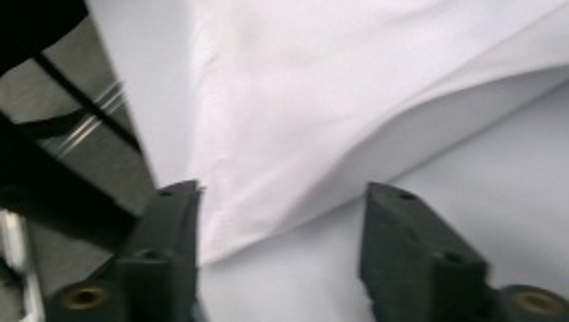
I want to know how far the point at (83, 66) is from the point at (285, 155). In centimetres, please. Leave out the unit.

117.5

How distant is the point at (468, 314) from the point at (83, 233)? In centimetres, please. Leave out the unit.

41.1

What's the front-to-back distance from the point at (83, 233) to the point at (51, 266), relative to the camera? In centimetres, please. Leave out the unit.

62.7

Work out how far the point at (329, 246) is from the camera's viewpoint. In centimetres, please. Leave out the unit.

14.2

Give me the range from the camera to the point at (285, 155). In centimetres, please. Leave out the unit.

15.8

Of the point at (468, 314) and the point at (83, 66), which has the smaller depth?

point at (468, 314)

If I drew a straight line from the point at (329, 246) to the point at (51, 266), how long would it be? In centimetres, please. Leave out the unit.

108.9

